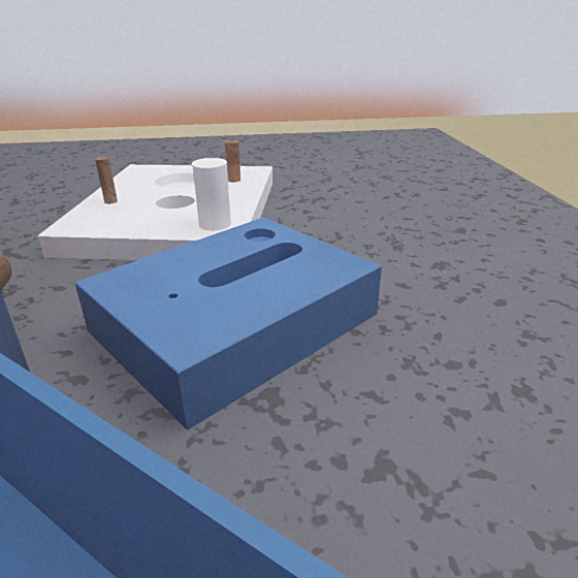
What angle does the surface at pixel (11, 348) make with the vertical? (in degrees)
0°.
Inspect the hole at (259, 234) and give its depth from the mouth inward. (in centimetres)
0.6 cm.
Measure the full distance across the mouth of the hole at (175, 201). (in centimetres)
3.3 cm.
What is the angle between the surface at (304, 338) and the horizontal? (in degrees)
90°.
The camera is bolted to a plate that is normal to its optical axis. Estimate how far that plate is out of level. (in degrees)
60°.
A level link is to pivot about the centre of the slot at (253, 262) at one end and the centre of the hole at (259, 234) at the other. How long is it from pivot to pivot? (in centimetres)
3.9 cm.
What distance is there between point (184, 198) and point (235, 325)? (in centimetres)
23.0 cm.
